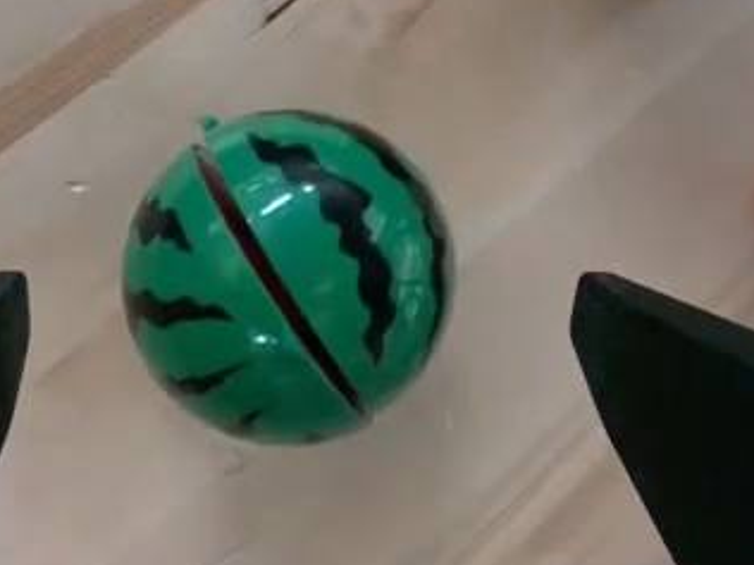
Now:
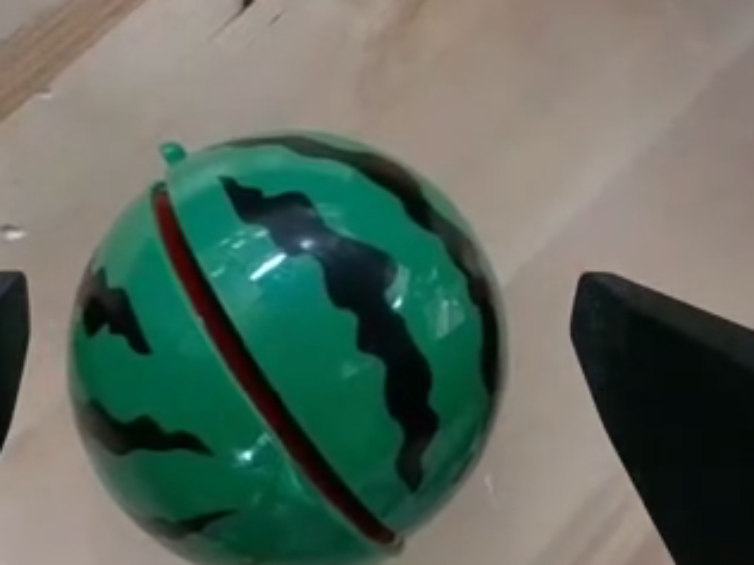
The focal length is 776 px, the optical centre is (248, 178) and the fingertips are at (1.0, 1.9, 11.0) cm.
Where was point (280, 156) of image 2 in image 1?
[292, 122]
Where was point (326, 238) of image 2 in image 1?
[322, 178]
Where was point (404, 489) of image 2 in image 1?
[370, 360]
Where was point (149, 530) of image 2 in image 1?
[181, 389]
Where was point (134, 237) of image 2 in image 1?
[181, 175]
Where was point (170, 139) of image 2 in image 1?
[207, 114]
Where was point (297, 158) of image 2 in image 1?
[304, 124]
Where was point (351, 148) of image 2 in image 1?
[345, 120]
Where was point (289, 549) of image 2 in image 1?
[284, 405]
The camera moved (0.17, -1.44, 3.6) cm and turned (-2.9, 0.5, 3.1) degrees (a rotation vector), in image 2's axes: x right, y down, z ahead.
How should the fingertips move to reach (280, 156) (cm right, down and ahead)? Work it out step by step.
Match in image 1: (292, 122)
Lens distortion: small
Corrected for the turn = (292, 122) rotated by (2.9, -0.5, -3.1) degrees = (281, 80)
Disparity in y = 80 - 156 = -76 px
Pixels from centre = 80 - 178 = -98 px
Depth = (focal length * move down - pixels from centre * move ahead) / disparity = (776 * (-1.44) - (-98) * 3.6) / (-76) = (-1117.44 - (-352.8)) / (-76) = -764.64 / (-76) = 10.1 cm
Right of the camera = (x - centre x) * depth / focal length = (280 - 248) * 10.1 / 776 = 0.4 cm
Down from the camera = (y - centre y) * depth / focal length = (156 - 178) * 10.1 / 776 = -0.3 cm
Offset = (right, down, depth) - fingertips = (0.4, -0.3, 10.1) - (1.0, 1.9, 11.0) = (-0.6, -2.2, -0.9) cm
Between the fingers? no
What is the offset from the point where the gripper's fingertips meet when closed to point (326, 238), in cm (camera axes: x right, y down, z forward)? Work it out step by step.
Match in image 1: (322, 178)
Lens distortion: small
Corrected for the turn = (322, 178) rotated by (2.9, -0.5, -3.1) degrees = (314, 135)
Disparity in y = 135 - 238 = -103 px
Pixels from centre = 135 - 178 = -43 px
Depth = (focal length * move down - pixels from centre * move ahead) / disparity = (776 * (-1.44) - (-43) * 3.6) / (-103) = (-1117.44 - (-154.8)) / (-103) = -962.64 / (-103) = 9.3 cm
Right of the camera = (x - centre x) * depth / focal length = (326 - 248) * 9.3 / 776 = 0.9 cm
Down from the camera = (y - centre y) * depth / focal length = (238 - 178) * 9.3 / 776 = 0.7 cm
Offset = (right, down, depth) - fingertips = (0.9, 0.7, 9.3) - (1.0, 1.9, 11.0) = (-0.1, -1.2, -1.7) cm
Between the fingers? maybe
